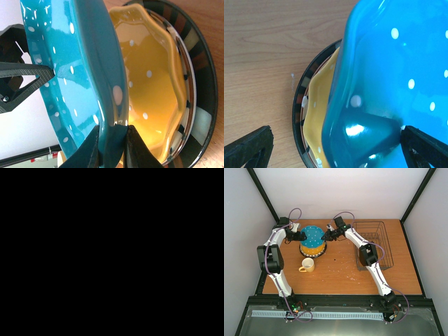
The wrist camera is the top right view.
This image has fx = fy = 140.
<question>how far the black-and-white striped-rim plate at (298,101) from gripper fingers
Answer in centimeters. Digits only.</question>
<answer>7.9</answer>
